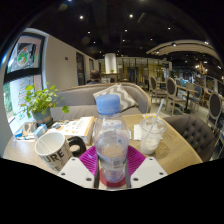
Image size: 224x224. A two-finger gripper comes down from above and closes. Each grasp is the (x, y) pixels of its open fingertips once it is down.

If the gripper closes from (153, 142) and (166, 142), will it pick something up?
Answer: No

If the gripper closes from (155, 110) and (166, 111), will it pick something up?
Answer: Yes

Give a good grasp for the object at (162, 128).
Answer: [[156, 106], [162, 113]]

